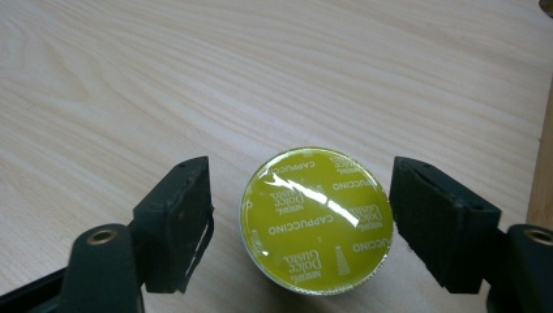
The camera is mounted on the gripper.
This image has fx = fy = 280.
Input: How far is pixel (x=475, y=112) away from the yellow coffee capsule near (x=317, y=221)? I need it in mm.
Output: About 145 mm apart.
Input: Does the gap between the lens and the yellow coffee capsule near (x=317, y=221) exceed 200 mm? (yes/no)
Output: No.
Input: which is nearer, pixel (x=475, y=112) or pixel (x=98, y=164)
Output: Pixel (x=98, y=164) is closer to the camera.
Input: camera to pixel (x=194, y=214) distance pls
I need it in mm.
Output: Maybe 83 mm.
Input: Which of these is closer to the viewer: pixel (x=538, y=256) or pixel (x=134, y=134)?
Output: Pixel (x=538, y=256) is nearer the lens.
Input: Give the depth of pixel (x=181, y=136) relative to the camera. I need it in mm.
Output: That's 158 mm.
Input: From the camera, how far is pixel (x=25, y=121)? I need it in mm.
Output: Roughly 161 mm from the viewpoint.
